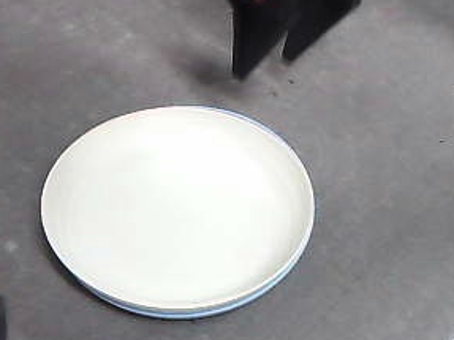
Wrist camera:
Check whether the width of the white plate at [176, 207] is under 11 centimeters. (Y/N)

N

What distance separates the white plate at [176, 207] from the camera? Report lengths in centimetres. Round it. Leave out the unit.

57

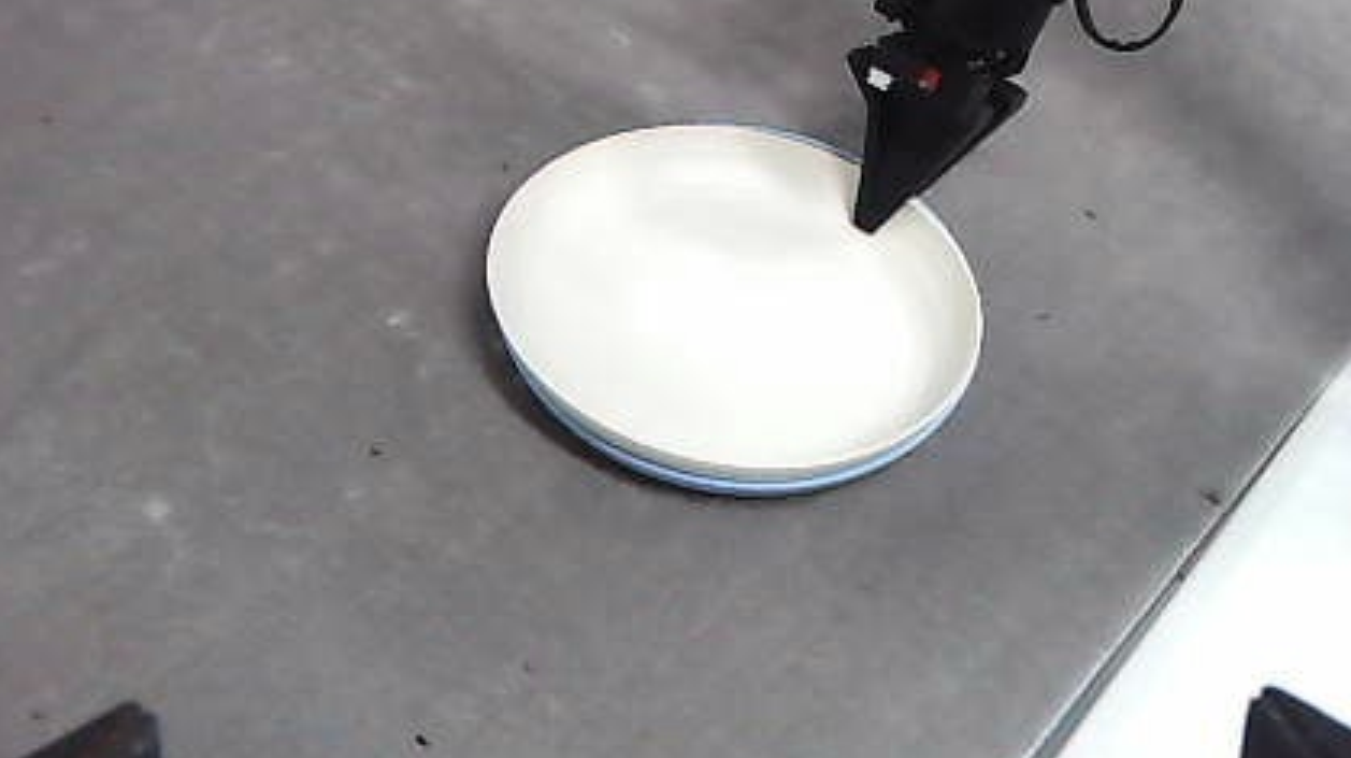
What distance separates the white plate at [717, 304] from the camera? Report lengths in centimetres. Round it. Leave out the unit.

61

